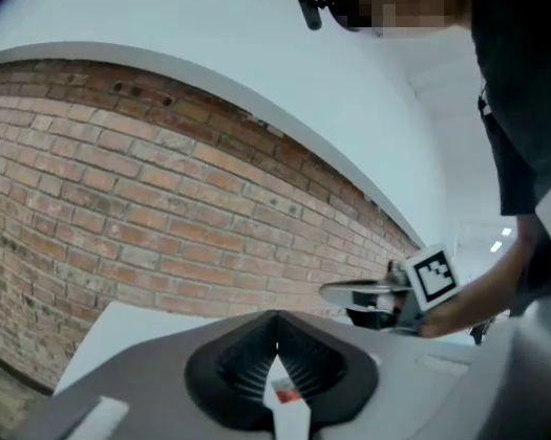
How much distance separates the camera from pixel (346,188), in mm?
729 mm

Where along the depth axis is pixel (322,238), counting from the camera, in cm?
66.8 cm

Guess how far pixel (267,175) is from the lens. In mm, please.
537 mm

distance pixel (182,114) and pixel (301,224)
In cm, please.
55.6 cm

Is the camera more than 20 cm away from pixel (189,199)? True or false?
true

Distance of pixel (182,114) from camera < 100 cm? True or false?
true

